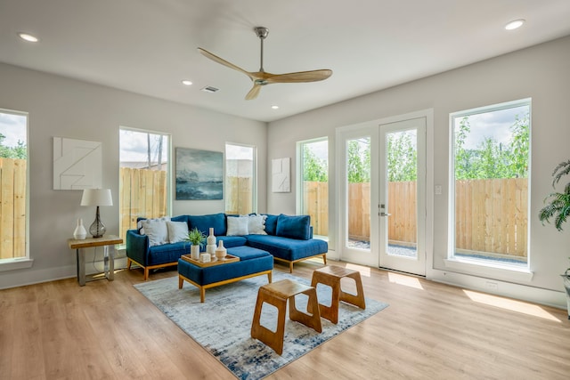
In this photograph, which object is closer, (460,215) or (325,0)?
(325,0)

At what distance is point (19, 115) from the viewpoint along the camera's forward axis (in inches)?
154

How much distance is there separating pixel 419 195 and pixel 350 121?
1780mm

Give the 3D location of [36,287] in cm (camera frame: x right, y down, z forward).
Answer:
(-324, 128, 374)

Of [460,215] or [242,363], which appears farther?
[460,215]

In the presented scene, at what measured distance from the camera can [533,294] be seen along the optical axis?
3.26 m

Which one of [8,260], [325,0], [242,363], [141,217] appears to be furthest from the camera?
[141,217]

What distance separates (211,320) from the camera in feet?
9.14

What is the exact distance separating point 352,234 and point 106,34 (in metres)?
4.48

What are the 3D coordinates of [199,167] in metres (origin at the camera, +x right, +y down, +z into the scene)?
(-1.66, -0.44, 5.62)

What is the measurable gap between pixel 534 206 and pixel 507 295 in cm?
109

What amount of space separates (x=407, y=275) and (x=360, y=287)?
5.37ft

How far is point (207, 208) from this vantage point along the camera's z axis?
5.75 m

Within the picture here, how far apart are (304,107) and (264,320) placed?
13.4 ft

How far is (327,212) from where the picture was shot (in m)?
5.57

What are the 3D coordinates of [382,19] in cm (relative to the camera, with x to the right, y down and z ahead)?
(93, -163, 274)

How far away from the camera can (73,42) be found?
3.16 metres

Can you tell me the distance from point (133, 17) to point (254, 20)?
1.14 m

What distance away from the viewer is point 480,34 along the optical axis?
118 inches

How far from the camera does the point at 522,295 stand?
10.9ft

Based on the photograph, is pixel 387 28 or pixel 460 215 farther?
pixel 460 215

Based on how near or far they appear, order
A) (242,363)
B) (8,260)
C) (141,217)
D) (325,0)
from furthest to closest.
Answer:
(141,217) > (8,260) > (325,0) > (242,363)

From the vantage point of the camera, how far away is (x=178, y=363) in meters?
2.11
